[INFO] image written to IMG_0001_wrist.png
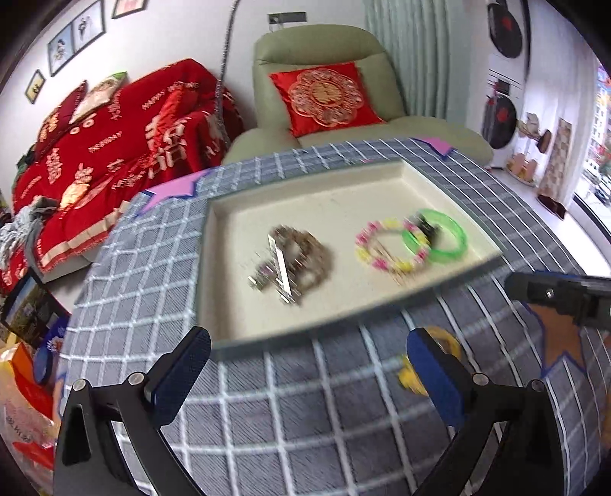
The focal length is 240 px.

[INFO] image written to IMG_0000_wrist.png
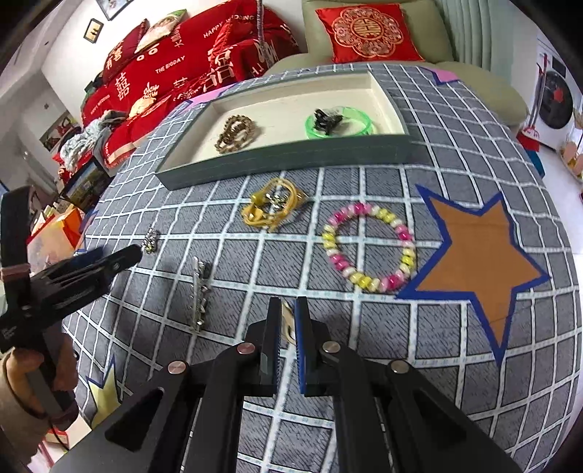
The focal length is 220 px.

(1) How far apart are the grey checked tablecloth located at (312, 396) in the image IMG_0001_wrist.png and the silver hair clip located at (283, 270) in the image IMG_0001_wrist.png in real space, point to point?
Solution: 11 centimeters
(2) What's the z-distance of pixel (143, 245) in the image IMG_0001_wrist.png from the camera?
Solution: 29 centimeters
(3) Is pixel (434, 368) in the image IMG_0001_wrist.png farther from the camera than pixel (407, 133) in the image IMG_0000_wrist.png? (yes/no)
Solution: No
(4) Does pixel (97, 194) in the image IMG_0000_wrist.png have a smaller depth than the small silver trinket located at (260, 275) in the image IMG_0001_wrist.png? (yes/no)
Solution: No
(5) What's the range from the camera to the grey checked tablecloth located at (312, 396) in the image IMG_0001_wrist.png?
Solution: 15 centimeters
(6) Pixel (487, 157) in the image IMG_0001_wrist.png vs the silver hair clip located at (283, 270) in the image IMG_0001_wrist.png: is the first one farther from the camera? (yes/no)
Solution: Yes
